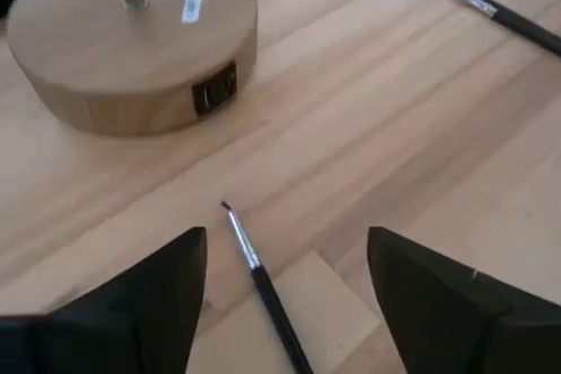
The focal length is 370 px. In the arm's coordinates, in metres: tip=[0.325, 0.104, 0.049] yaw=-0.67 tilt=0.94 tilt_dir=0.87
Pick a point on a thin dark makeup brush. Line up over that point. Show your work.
Thin dark makeup brush: at (265, 281)
Spot straight below the gripper: (275, 297)
Gap right in the image ≈ -0.005 m
Gap up in the image ≈ 0.006 m
Image right, in the arm's axes = (cos(yaw), sin(yaw)) = (cos(-0.67), sin(-0.67)) = (0.784, -0.621)
Image up, in the arm's axes = (-sin(yaw), cos(yaw)) = (0.621, 0.784)
Move = gap right · image right + gap up · image up = -0.005 · (0.784, -0.621) + 0.006 · (0.621, 0.784) = (0.000, 0.008) m
New position = tip + move = (0.325, 0.104) + (0.000, 0.008) = (0.325, 0.112) m
Length of the move = √(0.000² + 0.008²) = 0.008 m
Lined up before the move (within 0.02 m)? 0.008 < 0.02, so yes
